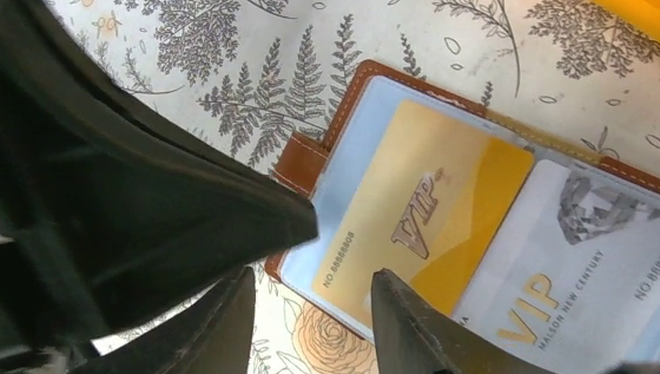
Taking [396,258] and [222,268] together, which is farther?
[396,258]

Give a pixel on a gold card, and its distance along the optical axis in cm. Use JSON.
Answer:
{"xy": [417, 218], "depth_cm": 19.4}

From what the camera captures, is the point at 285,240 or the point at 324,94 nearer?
the point at 285,240

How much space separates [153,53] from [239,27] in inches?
2.29

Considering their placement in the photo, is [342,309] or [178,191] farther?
[342,309]

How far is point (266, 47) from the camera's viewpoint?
0.819 feet

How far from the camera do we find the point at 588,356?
166 mm

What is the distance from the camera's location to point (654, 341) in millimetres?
159

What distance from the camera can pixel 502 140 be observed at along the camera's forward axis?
0.604ft

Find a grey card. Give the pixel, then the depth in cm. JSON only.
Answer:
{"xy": [594, 271], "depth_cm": 16.9}

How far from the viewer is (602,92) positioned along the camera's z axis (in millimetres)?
183

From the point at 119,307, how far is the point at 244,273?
0.049 meters

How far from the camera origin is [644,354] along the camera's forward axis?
0.160 meters

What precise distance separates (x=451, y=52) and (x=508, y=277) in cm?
9.2

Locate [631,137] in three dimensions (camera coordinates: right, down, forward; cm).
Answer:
(10.3, -1.7, 17.8)

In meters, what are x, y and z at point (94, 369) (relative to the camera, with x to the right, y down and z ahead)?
(-0.035, 0.027, 0.073)

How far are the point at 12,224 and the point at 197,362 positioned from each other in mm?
67

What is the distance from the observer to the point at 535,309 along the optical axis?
0.573ft

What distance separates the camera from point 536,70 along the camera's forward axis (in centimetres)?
19.4
